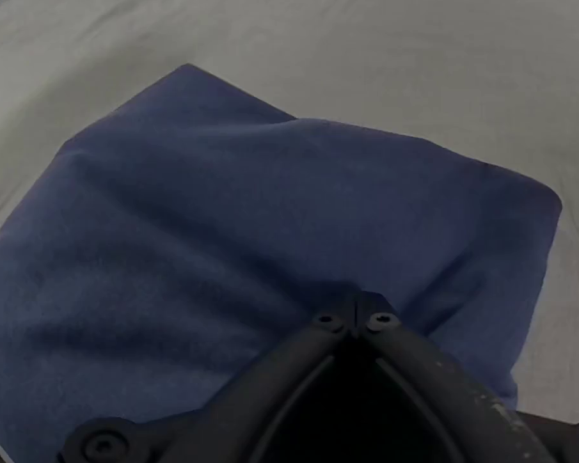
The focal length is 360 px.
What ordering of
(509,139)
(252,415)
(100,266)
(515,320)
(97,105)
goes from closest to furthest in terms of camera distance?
1. (252,415)
2. (515,320)
3. (100,266)
4. (509,139)
5. (97,105)

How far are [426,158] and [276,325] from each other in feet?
0.315

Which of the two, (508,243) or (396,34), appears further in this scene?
(396,34)

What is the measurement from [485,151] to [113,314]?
191mm

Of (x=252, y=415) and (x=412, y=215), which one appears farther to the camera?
(x=412, y=215)

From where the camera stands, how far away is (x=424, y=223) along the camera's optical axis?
0.137 m

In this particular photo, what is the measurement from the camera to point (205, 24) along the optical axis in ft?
0.985

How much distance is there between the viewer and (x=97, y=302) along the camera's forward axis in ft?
0.420

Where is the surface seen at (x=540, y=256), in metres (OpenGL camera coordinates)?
(0.097, -0.015, -0.122)

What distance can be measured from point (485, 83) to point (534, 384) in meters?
0.194

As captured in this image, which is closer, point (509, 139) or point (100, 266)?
point (100, 266)

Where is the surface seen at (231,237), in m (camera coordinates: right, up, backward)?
(-0.022, -0.003, -0.141)

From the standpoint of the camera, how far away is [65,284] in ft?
0.426

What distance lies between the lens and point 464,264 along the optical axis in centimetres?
12.7

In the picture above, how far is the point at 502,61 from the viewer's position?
220mm

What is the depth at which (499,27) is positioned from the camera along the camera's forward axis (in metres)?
0.253

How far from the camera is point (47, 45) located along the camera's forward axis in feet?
1.081

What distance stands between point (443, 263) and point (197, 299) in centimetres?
9.2

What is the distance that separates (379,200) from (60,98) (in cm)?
26.7

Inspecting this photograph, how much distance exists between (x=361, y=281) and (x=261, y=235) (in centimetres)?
4.1

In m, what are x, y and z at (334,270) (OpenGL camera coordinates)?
(0.016, -0.015, -0.133)

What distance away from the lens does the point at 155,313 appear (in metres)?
0.130

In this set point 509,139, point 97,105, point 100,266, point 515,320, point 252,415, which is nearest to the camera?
point 252,415
